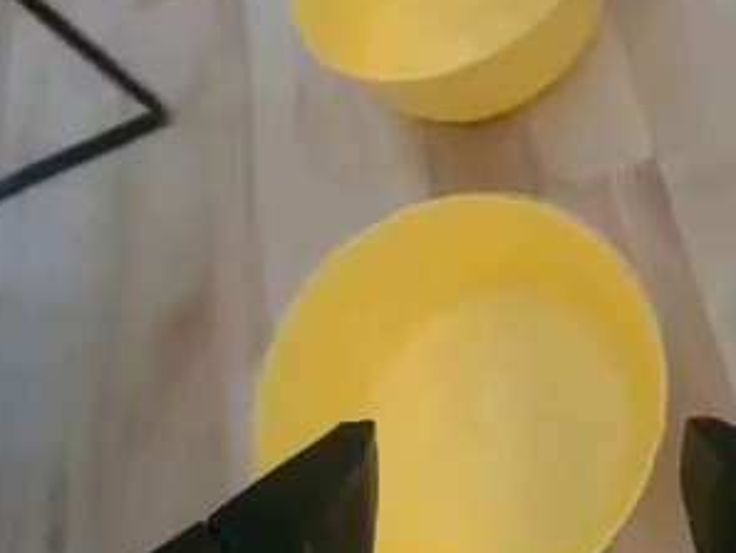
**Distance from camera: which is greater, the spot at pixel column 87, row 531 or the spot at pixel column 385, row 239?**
I'd go with the spot at pixel column 87, row 531.

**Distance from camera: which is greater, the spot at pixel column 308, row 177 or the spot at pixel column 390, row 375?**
I'd go with the spot at pixel column 308, row 177.

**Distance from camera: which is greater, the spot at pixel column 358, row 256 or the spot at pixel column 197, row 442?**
I'd go with the spot at pixel column 197, row 442.

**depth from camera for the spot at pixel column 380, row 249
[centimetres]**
Estimated at 24.9 cm.

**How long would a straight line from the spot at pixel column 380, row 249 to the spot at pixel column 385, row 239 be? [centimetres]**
Close to 0.4 cm.

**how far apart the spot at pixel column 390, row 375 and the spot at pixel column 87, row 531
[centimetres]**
It's about 13.8 cm.

